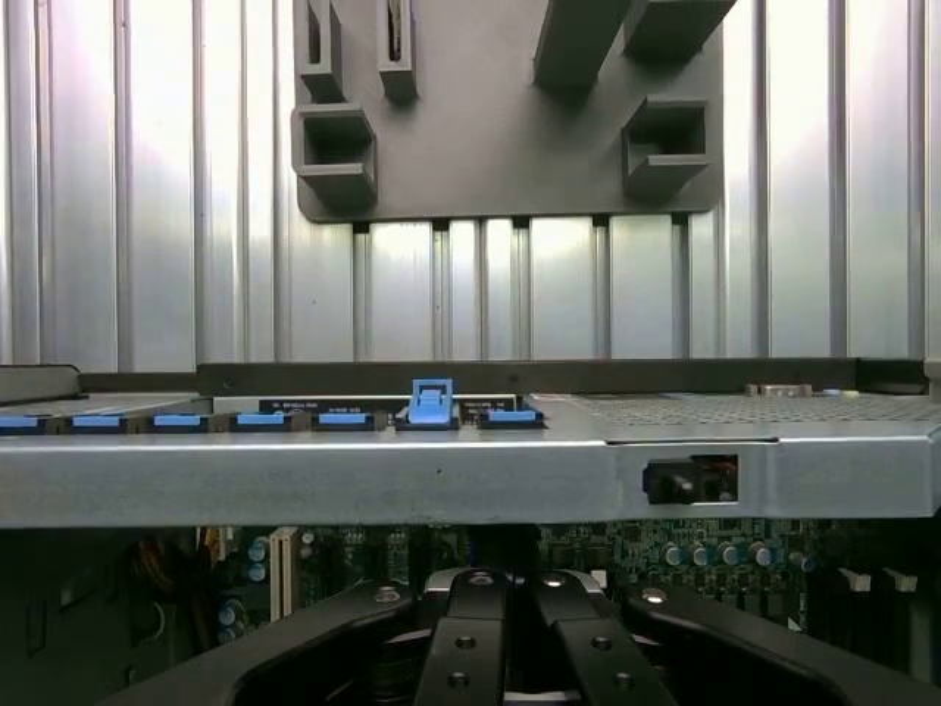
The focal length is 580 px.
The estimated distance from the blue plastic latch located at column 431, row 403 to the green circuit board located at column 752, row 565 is 200 millimetres.
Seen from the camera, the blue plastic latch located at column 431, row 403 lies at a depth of 151 millimetres.
